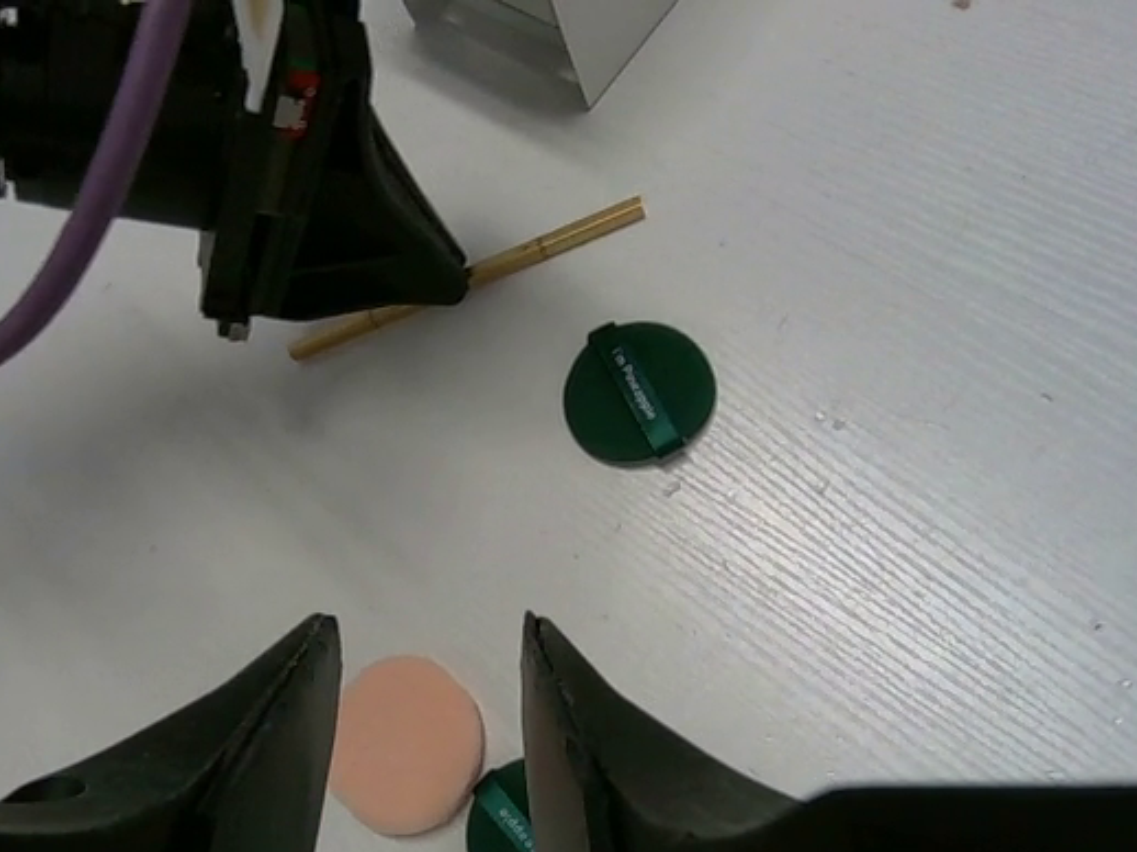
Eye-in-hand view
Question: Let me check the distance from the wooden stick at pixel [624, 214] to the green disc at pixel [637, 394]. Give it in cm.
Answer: 7.9 cm

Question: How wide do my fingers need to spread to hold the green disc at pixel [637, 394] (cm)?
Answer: 5.3 cm

